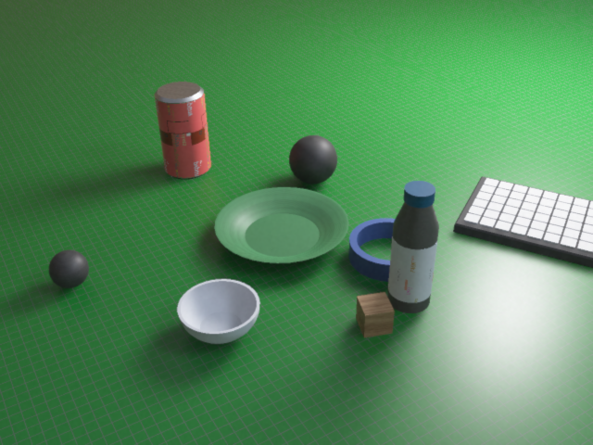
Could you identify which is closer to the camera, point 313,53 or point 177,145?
point 177,145

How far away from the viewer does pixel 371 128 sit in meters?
1.084

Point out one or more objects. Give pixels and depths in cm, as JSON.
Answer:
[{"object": "cube", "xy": [374, 314], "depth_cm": 67.8}, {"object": "bowl", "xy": [219, 311], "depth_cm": 72.3}]

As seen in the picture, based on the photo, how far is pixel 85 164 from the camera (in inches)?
39.36

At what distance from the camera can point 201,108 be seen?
916mm

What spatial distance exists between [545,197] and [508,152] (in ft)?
0.504

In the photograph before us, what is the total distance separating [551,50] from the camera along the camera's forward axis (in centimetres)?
135.8

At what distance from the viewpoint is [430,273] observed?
70.1 cm

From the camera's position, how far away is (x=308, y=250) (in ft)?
2.653

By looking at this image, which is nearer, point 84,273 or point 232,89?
point 84,273

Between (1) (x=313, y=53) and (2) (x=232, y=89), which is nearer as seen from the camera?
(2) (x=232, y=89)

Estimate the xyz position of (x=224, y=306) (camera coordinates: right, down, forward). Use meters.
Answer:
(-0.076, 0.089, 0.725)

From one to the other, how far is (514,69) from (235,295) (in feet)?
2.682

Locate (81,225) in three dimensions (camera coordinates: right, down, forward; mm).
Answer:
(-275, 4, 868)

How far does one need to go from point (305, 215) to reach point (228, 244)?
0.122 metres

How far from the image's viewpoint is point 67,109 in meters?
1.158

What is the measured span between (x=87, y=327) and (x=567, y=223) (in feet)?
1.868

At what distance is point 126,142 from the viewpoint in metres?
1.056
